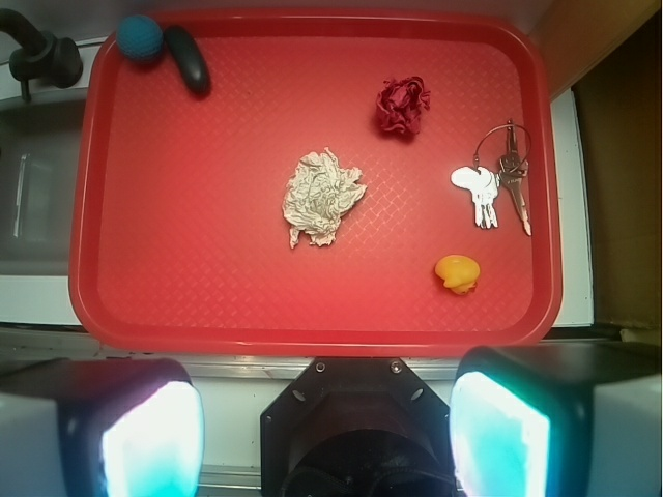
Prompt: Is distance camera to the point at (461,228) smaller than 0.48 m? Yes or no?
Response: Yes

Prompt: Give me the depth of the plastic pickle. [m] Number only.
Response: 0.293

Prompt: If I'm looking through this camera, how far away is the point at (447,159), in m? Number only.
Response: 0.302

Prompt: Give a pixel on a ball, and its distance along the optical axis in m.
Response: (140,37), 0.286 m

